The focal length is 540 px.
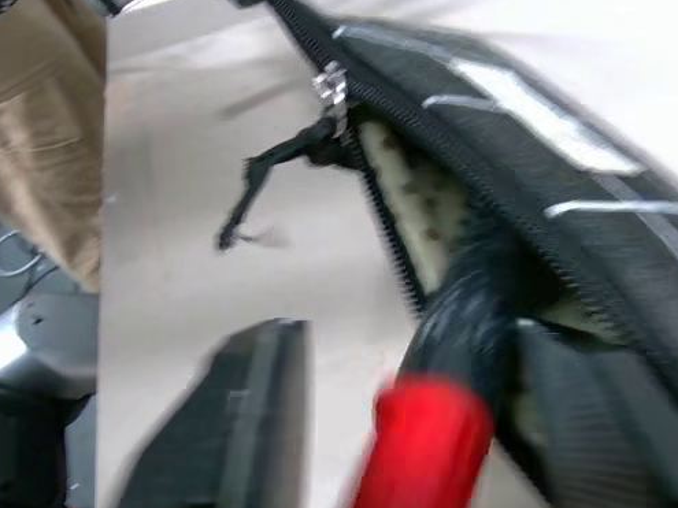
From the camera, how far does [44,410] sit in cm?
36.4

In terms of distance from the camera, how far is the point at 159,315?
0.230 meters

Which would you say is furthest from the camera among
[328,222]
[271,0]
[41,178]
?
[41,178]

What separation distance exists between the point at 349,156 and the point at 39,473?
0.310 metres

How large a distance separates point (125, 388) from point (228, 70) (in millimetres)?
198

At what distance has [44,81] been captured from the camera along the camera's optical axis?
62.6 cm

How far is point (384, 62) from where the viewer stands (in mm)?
134

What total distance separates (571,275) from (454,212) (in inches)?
1.50

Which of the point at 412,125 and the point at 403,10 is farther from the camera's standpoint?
the point at 403,10

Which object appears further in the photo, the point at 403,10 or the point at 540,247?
the point at 403,10

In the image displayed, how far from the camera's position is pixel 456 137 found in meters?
0.113

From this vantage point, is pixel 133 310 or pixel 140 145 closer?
pixel 133 310

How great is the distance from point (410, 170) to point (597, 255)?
0.171ft

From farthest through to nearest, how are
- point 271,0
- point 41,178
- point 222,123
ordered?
point 41,178 > point 222,123 > point 271,0

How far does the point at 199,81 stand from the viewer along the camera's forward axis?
1.076 feet

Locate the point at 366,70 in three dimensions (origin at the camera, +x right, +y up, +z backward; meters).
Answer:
(0.007, 0.044, -0.133)

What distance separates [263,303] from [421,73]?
118 mm

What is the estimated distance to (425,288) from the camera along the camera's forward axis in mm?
115

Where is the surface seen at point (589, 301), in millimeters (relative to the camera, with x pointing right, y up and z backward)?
(42, -8, -88)

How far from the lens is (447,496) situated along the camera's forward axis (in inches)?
2.94

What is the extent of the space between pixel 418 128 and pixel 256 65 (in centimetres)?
22.8

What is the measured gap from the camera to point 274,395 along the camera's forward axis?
2.97 inches

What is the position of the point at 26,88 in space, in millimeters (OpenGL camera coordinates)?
(-349, 185, -619)
